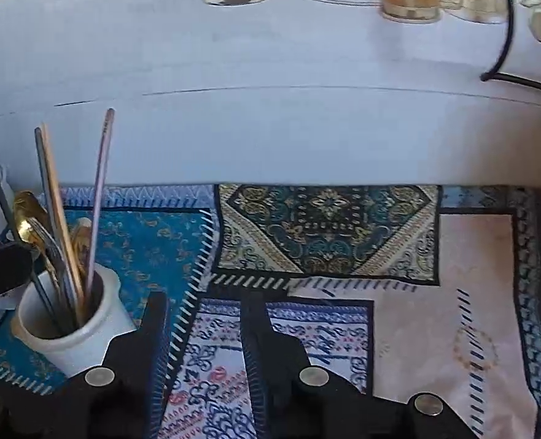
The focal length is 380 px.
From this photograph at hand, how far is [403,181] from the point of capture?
0.38 metres

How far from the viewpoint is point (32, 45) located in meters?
0.31

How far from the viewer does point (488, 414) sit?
0.26 metres

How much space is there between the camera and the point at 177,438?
0.27 meters

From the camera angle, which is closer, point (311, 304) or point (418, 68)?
point (418, 68)

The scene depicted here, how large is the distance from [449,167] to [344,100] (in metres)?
0.14

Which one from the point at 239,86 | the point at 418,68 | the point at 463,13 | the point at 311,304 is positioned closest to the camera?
the point at 463,13

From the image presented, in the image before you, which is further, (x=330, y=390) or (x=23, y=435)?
(x=330, y=390)

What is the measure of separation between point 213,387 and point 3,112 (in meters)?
0.41

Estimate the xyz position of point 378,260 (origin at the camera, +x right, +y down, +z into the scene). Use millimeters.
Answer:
(118, 44, 399)

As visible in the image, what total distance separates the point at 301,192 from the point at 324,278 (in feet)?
0.30

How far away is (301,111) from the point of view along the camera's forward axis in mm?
347

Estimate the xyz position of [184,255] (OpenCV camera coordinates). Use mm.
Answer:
(-97, 41, 422)

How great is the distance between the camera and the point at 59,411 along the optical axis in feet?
0.20

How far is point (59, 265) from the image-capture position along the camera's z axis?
28.4cm

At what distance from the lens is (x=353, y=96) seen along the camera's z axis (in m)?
0.33

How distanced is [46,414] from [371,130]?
13.65 inches

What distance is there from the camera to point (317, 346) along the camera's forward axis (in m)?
0.33

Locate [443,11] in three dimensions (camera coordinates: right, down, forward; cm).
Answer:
(15.4, -16.9, 26.1)

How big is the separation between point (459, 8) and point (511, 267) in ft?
0.87

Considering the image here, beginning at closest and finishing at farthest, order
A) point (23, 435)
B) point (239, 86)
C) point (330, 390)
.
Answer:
point (23, 435) → point (330, 390) → point (239, 86)

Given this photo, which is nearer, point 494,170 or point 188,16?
point 188,16
